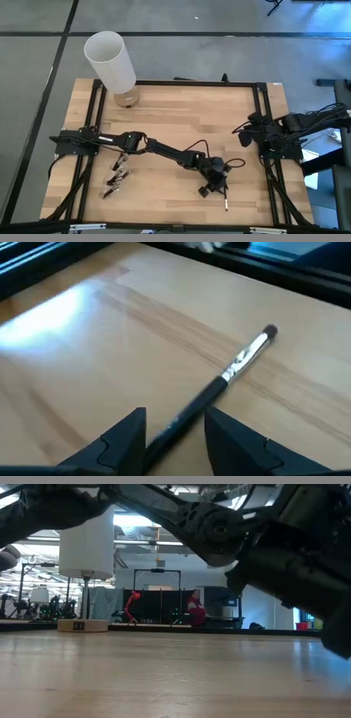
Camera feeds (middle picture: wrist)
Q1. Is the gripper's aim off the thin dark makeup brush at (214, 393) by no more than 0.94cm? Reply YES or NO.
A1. NO.

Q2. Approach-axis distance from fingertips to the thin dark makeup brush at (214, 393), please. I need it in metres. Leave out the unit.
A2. 0.018

